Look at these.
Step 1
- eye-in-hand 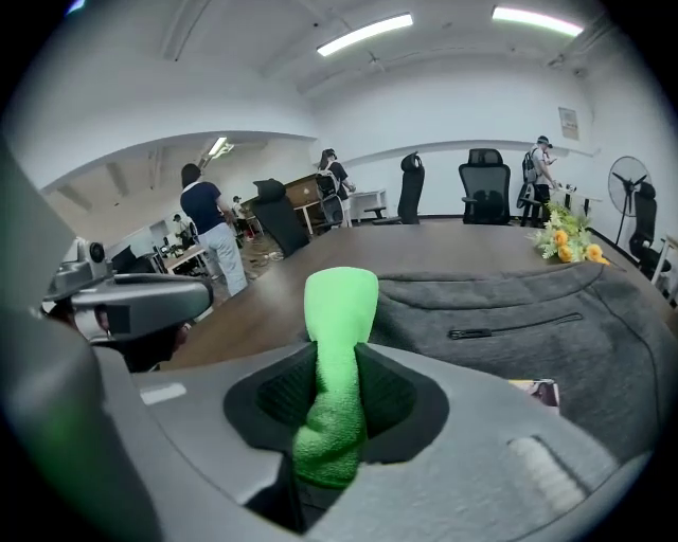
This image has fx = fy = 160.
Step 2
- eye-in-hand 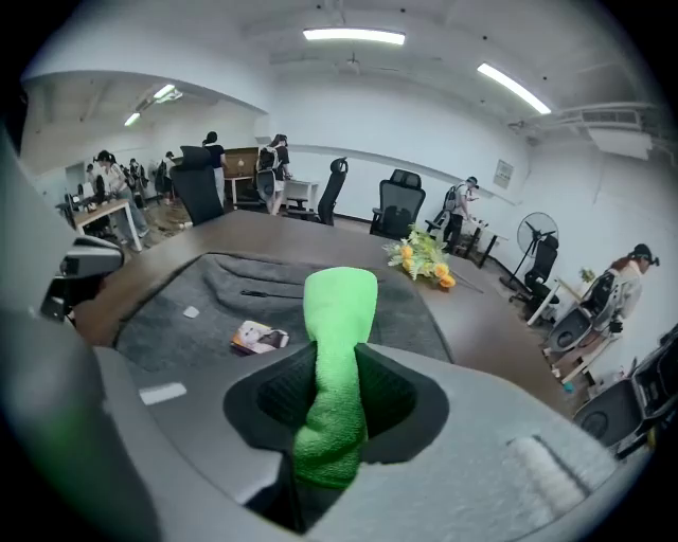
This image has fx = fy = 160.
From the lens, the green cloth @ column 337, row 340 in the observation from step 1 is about 0.10 m away.
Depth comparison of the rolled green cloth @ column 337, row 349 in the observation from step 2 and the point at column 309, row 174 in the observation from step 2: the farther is the point at column 309, row 174 in the observation from step 2.
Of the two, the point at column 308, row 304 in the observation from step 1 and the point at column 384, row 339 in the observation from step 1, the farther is the point at column 384, row 339 in the observation from step 1.
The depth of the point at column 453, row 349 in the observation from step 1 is 0.12 m.
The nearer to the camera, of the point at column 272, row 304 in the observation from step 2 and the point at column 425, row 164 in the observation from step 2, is the point at column 272, row 304 in the observation from step 2.
